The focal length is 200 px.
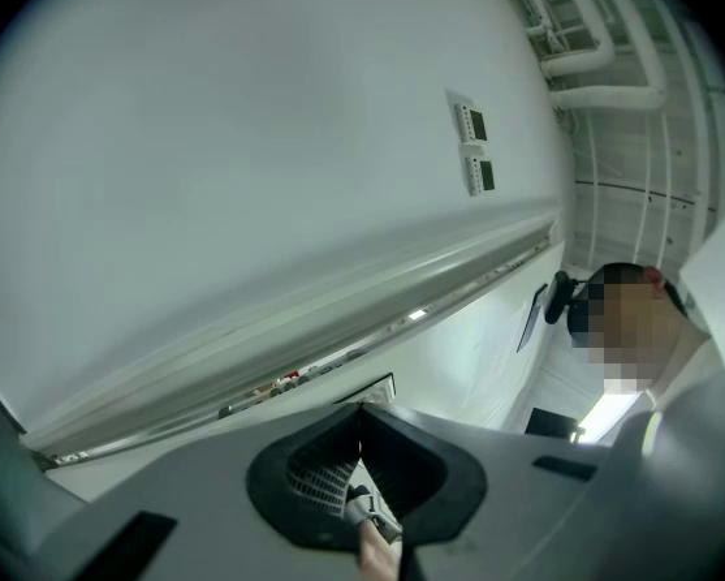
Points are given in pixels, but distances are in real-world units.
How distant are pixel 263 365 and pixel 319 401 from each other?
0.363 ft

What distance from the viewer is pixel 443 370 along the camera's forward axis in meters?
0.43

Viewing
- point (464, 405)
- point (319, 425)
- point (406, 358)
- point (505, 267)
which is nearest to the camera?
point (319, 425)

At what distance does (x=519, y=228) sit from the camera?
46.0cm

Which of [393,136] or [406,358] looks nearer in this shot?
[393,136]

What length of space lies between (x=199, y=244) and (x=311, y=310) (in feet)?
0.56

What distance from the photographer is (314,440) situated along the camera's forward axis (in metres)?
0.06

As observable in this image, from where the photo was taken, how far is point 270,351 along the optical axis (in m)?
0.26

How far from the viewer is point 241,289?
23.4 centimetres

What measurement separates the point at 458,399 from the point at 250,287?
631 millimetres

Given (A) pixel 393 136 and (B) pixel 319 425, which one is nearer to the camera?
(B) pixel 319 425

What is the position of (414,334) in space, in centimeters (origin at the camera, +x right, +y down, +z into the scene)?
(9.5, 7.8, 34.5)

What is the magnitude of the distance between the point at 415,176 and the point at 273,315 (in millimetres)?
317

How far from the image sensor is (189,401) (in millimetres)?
215

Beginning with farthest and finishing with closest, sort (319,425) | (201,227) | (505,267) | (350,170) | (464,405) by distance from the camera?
1. (464,405)
2. (505,267)
3. (350,170)
4. (201,227)
5. (319,425)

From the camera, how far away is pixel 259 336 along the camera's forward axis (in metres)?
0.25

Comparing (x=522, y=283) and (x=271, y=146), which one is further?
(x=522, y=283)

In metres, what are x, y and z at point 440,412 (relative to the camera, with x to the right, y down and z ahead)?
(0.235, 0.355, 0.499)

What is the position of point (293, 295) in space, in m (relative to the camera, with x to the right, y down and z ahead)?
(-0.095, 0.006, 0.261)

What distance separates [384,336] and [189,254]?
1.005ft

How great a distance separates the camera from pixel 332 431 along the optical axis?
0.07 metres

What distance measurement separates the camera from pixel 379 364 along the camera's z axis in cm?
32.9

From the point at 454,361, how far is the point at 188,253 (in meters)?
0.55
